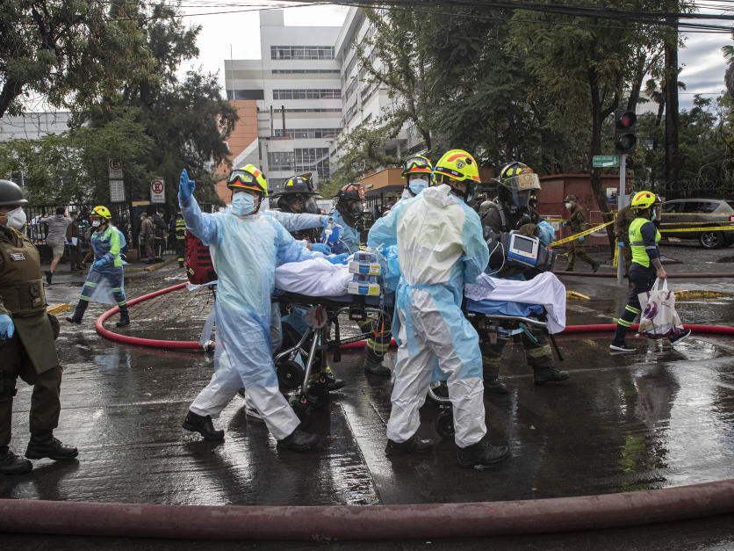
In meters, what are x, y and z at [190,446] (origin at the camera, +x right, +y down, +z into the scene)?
(-1.30, 1.27, 4.47)

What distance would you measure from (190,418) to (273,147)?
7428cm

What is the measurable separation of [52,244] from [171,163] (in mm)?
12017

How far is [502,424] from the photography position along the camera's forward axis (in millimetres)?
4761

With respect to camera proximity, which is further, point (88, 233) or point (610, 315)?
point (88, 233)

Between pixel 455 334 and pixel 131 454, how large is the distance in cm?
247

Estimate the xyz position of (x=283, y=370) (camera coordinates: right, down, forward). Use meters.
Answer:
(-0.70, 0.79, 5.00)

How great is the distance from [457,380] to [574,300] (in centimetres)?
732

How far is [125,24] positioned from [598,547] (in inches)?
576

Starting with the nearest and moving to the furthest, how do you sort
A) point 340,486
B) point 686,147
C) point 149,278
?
point 340,486 < point 149,278 < point 686,147

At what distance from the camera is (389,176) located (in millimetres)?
29944

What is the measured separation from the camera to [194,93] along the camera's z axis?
3020 cm

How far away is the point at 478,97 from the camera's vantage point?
66.1ft

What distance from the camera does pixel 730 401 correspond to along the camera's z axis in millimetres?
5045

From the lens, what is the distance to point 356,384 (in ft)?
19.5

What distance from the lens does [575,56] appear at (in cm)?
1636

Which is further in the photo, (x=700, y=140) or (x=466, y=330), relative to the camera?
(x=700, y=140)

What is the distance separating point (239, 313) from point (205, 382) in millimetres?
2194

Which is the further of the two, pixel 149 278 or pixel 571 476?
pixel 149 278

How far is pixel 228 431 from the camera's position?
4.79 metres

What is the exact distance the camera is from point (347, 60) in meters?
74.0

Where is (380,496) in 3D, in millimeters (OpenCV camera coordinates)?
(81, 1319, 3603)

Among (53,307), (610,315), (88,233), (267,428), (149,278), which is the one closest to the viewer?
(267,428)
